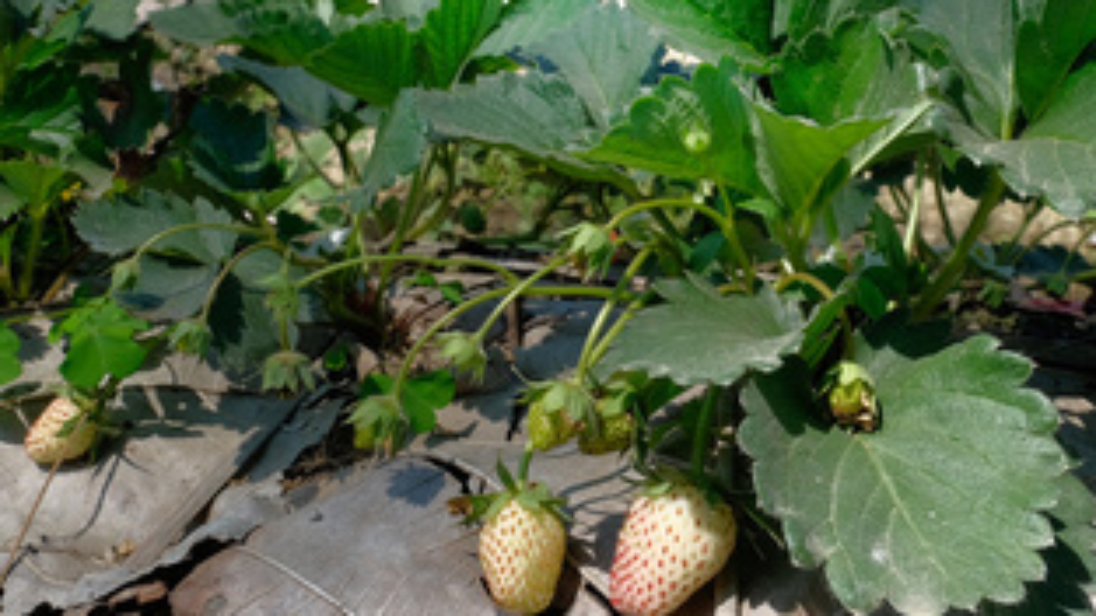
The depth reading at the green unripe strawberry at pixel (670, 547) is 408 millimeters.
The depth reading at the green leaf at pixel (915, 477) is 380 millimeters.
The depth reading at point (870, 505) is 377 millimeters.
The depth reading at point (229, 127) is 545 millimeters.
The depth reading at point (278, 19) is 500 millimeters.
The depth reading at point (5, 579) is 477 millimeters.
